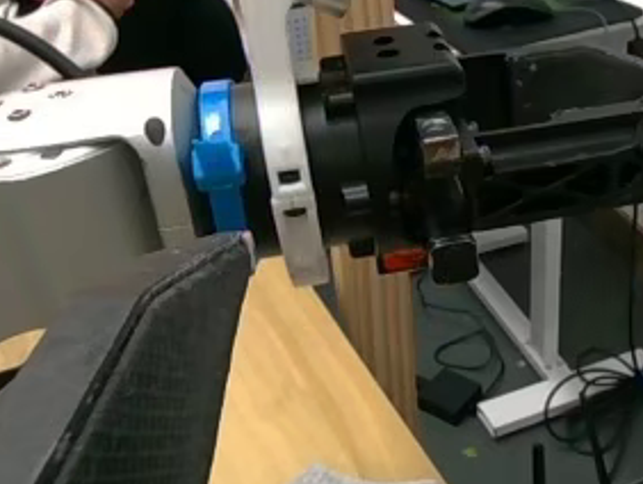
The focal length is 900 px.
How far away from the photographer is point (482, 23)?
1.029 m

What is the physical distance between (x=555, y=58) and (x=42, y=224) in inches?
5.76

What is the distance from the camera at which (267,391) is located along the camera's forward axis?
1.726 feet

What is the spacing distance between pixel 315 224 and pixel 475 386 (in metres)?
1.108

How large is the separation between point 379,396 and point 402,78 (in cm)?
30.6

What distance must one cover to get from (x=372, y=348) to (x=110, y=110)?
38.0 cm

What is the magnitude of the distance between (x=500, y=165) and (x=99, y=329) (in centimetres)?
16.2

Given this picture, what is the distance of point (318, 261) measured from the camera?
23.8cm

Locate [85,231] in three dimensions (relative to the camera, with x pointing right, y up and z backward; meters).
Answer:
(-0.055, 0.003, -0.225)

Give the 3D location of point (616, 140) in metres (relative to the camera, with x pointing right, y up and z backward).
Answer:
(0.077, 0.026, -0.224)

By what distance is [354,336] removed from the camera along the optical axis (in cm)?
58.4

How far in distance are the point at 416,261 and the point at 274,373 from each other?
0.983ft

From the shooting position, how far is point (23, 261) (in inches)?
8.76

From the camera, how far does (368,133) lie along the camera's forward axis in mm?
225

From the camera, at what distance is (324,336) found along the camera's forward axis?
55.8 cm

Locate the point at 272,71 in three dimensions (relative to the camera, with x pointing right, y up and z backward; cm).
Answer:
(-1.2, 4.3, -22.7)

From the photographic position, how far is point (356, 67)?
0.226 m

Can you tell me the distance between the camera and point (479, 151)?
222 mm
